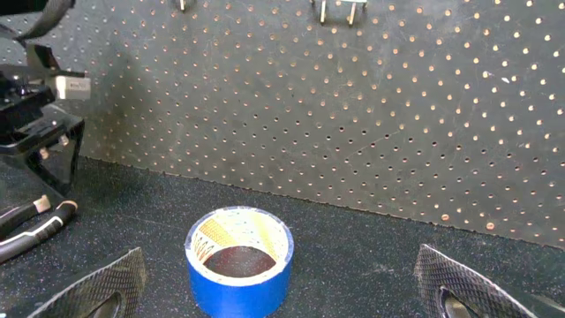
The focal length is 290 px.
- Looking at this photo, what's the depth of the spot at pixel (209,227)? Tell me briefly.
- Roughly 0.262m from the viewpoint.
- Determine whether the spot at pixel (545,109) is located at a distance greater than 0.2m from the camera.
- yep
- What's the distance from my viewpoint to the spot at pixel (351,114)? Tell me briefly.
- I'd say 0.324m.
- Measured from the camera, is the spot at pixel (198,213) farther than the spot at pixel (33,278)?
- yep
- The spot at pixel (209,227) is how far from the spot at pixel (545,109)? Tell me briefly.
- 0.341m
